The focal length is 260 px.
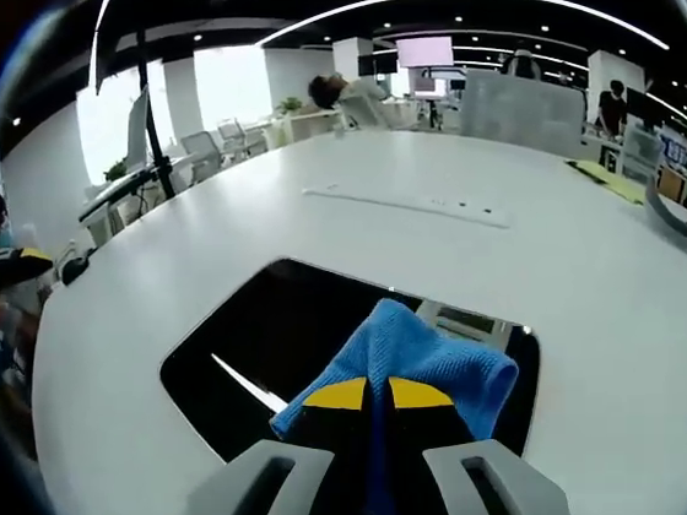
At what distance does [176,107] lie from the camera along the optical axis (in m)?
3.611

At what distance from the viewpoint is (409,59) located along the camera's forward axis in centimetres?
221.5

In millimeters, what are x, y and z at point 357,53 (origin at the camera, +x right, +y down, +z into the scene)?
(245, -4975, 4877)

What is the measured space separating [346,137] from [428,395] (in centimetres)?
86.1

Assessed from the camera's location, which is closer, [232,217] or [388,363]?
[388,363]

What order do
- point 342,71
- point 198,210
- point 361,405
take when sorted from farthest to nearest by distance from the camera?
point 342,71, point 198,210, point 361,405

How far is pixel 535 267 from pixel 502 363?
155 mm

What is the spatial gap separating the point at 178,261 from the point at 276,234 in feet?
0.437

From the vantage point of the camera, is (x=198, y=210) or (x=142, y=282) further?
(x=198, y=210)

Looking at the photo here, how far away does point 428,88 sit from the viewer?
2328mm

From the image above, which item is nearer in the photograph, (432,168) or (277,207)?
(277,207)

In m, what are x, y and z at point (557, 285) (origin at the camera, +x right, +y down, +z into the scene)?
(0.181, 0.023, 0.165)

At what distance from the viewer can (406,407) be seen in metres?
0.080

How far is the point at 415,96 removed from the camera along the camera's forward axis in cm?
243.1

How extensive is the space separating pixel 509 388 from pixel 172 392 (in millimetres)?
194

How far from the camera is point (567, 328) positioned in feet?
0.426

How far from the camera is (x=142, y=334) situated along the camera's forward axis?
0.180 m

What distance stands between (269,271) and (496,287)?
7.50 inches

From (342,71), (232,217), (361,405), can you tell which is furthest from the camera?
(342,71)

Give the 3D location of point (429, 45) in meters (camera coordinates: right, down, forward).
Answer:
(0.875, -2.289, 1.982)

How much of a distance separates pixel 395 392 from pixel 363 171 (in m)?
0.416

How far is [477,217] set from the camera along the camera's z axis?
267 mm

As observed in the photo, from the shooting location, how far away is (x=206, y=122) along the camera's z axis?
412.5 centimetres
